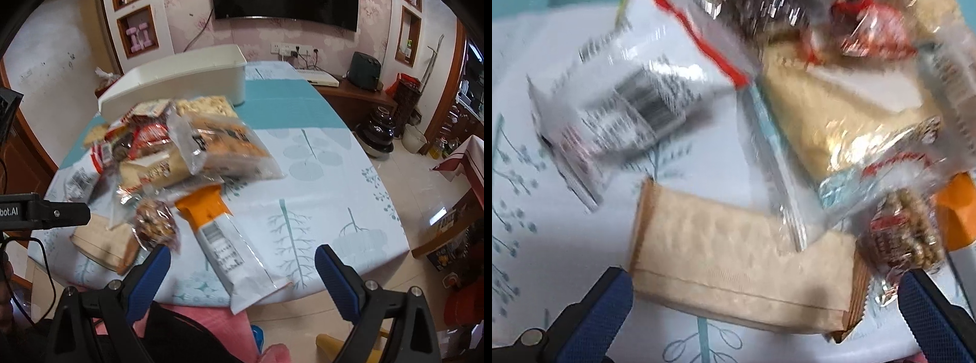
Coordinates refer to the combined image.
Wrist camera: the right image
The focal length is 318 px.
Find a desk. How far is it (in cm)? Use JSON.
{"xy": [507, 296], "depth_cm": 13.2}
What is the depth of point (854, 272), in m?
0.161
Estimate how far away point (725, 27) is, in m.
0.162
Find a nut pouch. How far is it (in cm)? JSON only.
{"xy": [906, 239], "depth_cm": 15.4}
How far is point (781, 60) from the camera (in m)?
0.171
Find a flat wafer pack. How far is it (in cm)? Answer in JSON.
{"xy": [744, 270], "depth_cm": 14.8}
